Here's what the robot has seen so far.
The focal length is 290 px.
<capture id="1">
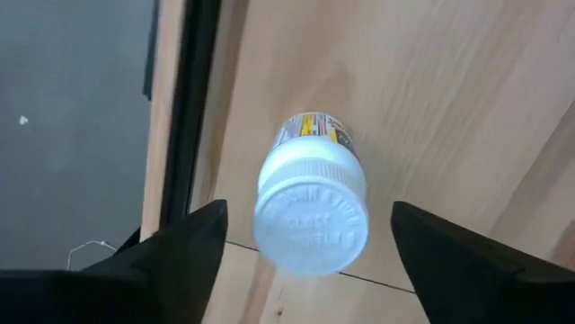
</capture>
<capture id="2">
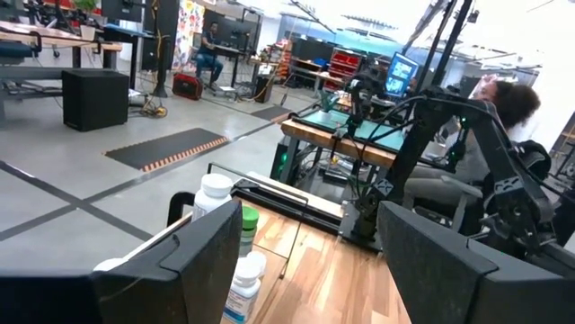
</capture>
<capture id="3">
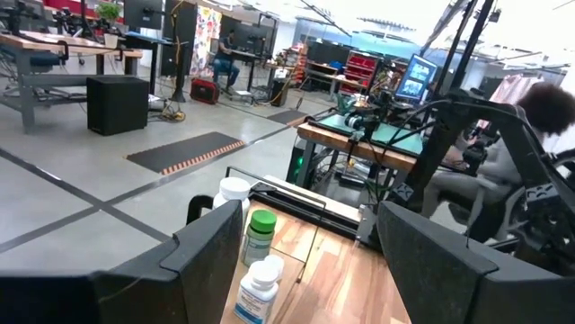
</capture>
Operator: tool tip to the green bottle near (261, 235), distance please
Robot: Approximately 398 mm.
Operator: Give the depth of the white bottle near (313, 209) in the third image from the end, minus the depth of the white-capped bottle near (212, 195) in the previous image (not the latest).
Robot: -373 mm.
